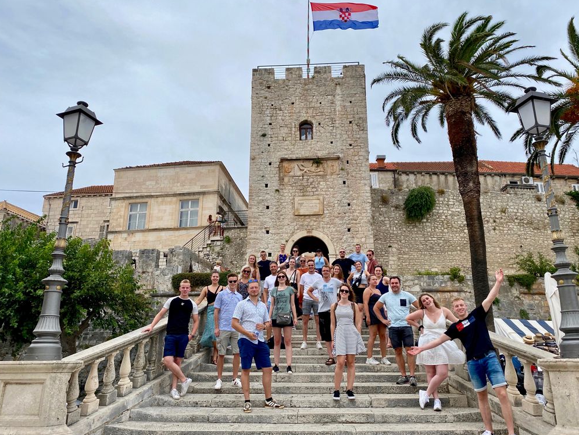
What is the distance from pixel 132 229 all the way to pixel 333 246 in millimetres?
12039

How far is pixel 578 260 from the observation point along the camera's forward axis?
76.2 ft

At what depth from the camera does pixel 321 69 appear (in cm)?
2002

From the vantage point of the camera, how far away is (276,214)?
722 inches

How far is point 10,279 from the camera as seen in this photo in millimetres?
11458

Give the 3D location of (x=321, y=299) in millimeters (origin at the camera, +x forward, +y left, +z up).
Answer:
(7376, -581, -1496)

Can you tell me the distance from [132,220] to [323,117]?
486 inches

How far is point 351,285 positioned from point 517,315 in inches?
395

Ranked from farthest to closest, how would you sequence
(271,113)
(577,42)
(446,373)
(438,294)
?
(271,113), (438,294), (577,42), (446,373)

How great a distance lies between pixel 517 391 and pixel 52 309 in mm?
5891

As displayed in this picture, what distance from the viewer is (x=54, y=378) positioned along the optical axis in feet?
14.4

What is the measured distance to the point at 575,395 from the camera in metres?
4.09

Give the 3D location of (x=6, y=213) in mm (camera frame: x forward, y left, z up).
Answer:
(30204, 21236, 286)

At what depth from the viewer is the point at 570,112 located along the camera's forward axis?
41.5 ft

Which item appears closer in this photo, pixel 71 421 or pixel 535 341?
pixel 71 421

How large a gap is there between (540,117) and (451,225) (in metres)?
18.7

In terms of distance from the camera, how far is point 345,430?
4.72m

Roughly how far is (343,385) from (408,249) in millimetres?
17581

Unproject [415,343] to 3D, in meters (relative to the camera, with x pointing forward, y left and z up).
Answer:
(8.01, -2.51, -2.52)

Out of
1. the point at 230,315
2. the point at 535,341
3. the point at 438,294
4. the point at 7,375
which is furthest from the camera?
the point at 438,294

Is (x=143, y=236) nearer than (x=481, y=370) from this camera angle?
No

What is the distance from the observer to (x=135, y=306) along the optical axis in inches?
538
